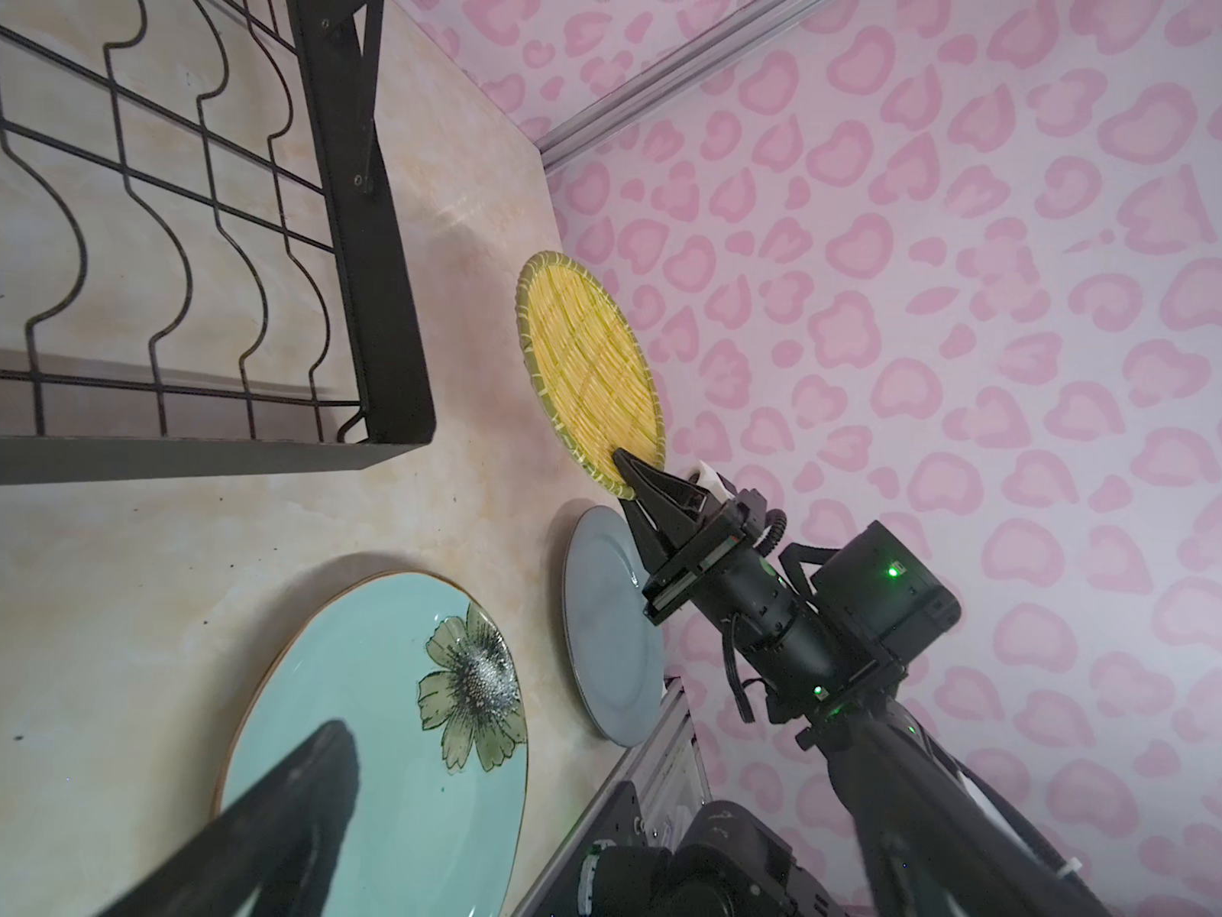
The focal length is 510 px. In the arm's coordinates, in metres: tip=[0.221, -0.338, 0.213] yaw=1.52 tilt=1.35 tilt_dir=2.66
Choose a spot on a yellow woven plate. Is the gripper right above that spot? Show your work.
Yellow woven plate: at (588, 367)
Where the gripper would land: (54, 807)
Offset right in the picture ≈ 0.148 m
Offset up in the picture ≈ 0.264 m
Picture right, in the arm's axes = (cos(yaw), sin(yaw)) = (cos(1.52), sin(1.52)) = (0.051, 0.999)
Picture up, in the arm's axes = (-sin(yaw), cos(yaw)) = (-0.999, 0.051)
Move = offset right × picture right + offset up × picture up = 0.148 × (0.051, 0.999) + 0.264 × (-0.999, 0.051) = (-0.256, 0.161) m
Target = tip + move = (0.221, -0.338) + (-0.256, 0.161) = (-0.035, -0.177) m
Distance to move = √((-0.256)² + 0.161²) = 0.302 m
Lined up (within 0.02 m)? 0.302 ≥ 0.02, so no
